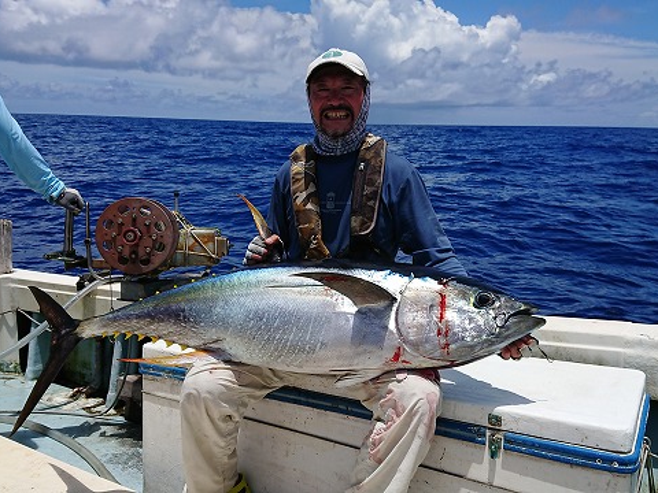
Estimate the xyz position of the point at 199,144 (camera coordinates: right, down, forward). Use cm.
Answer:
(-675, -532, 3558)

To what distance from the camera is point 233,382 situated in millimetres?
2611

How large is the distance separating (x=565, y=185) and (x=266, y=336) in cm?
1765

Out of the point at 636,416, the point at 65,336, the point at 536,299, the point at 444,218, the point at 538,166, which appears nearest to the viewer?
the point at 636,416

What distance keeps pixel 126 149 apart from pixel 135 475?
28.4 meters

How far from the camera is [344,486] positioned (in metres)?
2.65

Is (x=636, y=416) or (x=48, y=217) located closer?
(x=636, y=416)

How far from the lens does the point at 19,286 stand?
497 cm

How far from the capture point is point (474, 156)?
1138 inches

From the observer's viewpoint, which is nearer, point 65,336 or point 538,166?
point 65,336

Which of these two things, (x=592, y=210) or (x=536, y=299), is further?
(x=592, y=210)

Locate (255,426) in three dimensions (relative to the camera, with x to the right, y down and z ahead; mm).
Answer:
(-309, 758, 2873)

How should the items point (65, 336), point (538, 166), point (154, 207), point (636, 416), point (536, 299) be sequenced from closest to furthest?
1. point (636, 416)
2. point (65, 336)
3. point (154, 207)
4. point (536, 299)
5. point (538, 166)

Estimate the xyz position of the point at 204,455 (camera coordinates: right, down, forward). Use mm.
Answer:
(-480, 808, 2640)

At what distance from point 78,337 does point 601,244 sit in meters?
9.85

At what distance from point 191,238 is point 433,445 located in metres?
2.02

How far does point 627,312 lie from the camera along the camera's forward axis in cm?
755

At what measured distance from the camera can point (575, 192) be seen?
17.2 metres

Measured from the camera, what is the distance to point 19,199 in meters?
16.5

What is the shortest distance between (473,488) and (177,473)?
138cm

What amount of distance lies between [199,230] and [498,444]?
89.5 inches

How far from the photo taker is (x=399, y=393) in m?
2.34

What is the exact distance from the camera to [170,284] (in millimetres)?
3899
